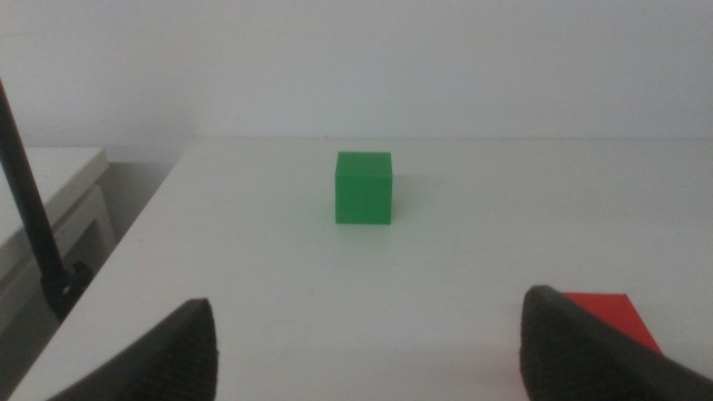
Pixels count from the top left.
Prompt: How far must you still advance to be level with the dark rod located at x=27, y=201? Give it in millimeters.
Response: 288 millimeters along the approach axis.

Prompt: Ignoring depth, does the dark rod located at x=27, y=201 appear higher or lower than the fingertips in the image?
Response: In the image, the dark rod located at x=27, y=201 appears higher than the fingertips.

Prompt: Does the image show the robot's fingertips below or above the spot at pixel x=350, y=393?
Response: The robot's fingertips appear above the spot at pixel x=350, y=393 in the image.

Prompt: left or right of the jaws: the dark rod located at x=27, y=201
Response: Left, as far as I can tell.

